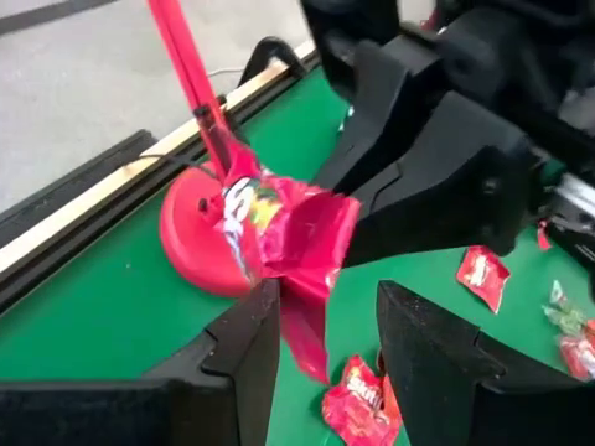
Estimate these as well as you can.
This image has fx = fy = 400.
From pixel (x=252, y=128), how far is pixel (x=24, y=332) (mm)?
~327 mm

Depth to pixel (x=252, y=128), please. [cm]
~50.7 cm

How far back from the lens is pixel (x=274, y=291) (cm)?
~9.6 cm

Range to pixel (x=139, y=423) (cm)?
~3.6 cm

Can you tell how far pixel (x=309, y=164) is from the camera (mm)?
~519 mm

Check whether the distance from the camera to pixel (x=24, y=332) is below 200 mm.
no

